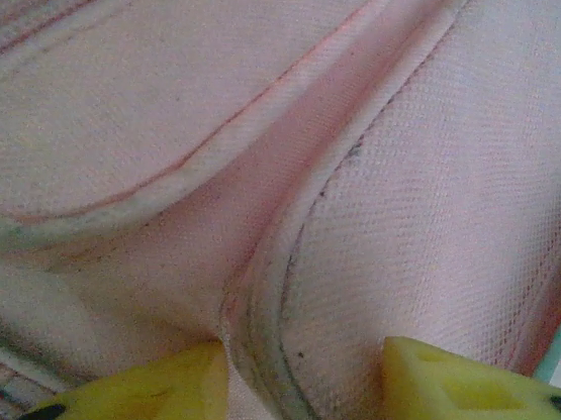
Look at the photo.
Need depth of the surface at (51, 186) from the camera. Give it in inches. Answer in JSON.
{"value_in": 3.1}
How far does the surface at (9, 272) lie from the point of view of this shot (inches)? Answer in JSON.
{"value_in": 3.1}
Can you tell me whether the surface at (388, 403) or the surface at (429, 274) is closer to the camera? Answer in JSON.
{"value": "surface at (388, 403)"}
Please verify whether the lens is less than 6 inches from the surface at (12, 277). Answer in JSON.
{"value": true}
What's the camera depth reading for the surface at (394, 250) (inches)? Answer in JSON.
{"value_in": 3.9}
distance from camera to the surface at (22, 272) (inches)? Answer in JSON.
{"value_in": 3.2}
